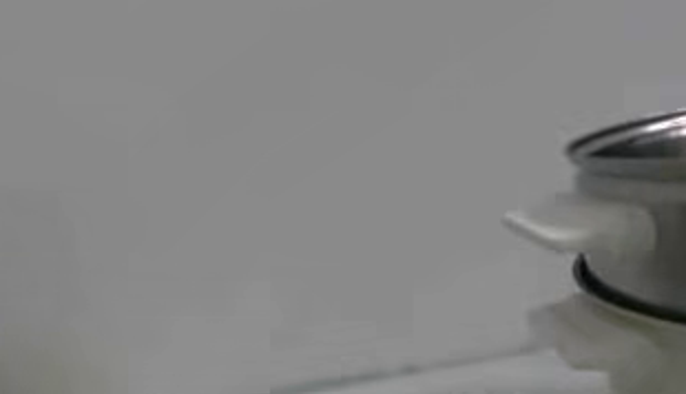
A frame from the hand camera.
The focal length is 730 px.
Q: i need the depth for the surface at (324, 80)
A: 678mm
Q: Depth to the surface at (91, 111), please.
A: 667mm
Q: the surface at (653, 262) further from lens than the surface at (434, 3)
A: No
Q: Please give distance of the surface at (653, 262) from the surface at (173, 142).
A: 458mm
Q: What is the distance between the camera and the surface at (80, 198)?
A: 677mm
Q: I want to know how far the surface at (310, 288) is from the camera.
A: 703mm
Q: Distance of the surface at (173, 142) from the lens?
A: 676mm
